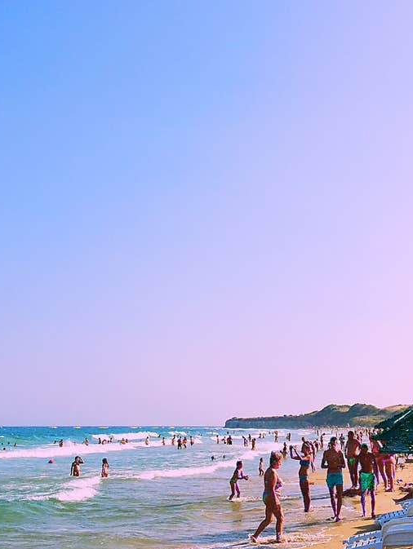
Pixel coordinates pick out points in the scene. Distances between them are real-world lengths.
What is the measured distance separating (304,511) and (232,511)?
2491mm

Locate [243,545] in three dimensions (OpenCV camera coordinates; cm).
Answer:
(74, 530, 1520)

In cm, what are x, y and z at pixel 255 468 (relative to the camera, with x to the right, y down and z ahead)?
(272, 1072, 4255)

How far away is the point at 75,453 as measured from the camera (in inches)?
2758

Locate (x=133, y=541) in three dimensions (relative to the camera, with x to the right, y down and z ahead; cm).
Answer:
(-156, 573, 1677)

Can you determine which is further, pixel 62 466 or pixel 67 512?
pixel 62 466

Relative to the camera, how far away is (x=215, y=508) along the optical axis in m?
22.5

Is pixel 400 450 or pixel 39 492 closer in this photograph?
pixel 400 450

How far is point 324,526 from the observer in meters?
17.1

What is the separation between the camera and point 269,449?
74181 millimetres

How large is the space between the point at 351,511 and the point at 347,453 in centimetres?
147

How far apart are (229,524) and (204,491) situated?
931cm

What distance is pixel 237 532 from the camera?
17379mm

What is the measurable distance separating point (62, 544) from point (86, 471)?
27.8 meters

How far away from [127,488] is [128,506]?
7438mm

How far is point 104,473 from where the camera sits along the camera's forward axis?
124 ft

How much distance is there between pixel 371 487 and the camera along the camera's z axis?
61.1 feet

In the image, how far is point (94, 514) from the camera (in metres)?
22.2

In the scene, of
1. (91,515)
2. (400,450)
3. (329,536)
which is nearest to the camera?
(400,450)

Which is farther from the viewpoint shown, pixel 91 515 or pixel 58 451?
pixel 58 451

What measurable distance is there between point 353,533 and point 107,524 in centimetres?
701

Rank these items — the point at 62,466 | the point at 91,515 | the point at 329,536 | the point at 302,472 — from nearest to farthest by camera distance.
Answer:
the point at 329,536 → the point at 302,472 → the point at 91,515 → the point at 62,466

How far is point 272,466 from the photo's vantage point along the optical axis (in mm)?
14326
